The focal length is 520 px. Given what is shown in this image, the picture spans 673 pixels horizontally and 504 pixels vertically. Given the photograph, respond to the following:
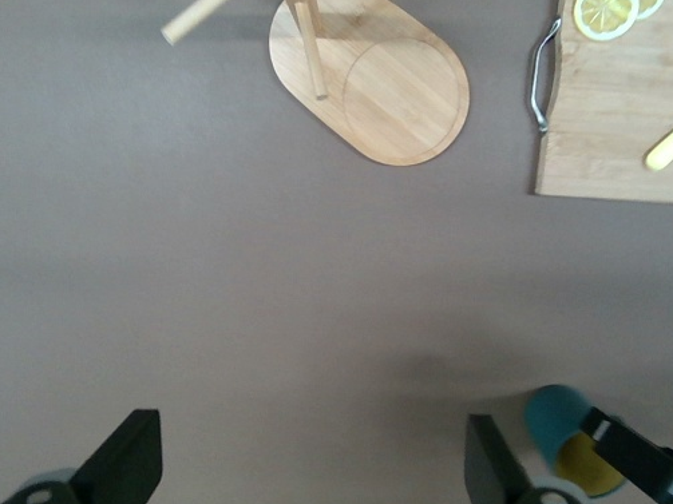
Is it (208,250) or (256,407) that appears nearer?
(208,250)

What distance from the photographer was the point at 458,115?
528 millimetres

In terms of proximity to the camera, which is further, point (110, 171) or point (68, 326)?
point (68, 326)

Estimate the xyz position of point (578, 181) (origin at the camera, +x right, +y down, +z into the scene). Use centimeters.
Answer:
(25.2, -7.4, 53.2)

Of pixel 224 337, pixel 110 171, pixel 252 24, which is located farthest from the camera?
pixel 224 337

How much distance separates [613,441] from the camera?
16.21 inches

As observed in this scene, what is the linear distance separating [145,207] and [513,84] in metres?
0.410

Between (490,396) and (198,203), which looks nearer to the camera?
(198,203)

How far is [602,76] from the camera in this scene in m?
0.509

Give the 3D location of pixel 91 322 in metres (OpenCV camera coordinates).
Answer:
(-0.278, 0.081, 0.593)

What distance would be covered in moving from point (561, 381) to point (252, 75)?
1.586 ft

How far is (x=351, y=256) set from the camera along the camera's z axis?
569 mm

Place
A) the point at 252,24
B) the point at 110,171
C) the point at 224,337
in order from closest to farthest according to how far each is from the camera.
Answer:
the point at 252,24 → the point at 110,171 → the point at 224,337

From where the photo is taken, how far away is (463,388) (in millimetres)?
598

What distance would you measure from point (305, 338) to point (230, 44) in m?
0.325

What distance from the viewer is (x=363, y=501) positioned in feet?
2.074

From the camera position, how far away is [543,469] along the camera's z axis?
61.7 cm

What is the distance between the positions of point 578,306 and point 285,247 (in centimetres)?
33.3

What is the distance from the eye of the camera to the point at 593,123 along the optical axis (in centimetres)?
51.9

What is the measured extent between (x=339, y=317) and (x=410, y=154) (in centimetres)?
19.5

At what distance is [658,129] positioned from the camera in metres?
0.519

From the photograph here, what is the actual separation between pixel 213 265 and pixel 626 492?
1.848 ft

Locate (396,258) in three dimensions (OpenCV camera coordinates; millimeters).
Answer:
(66, 7, 568)
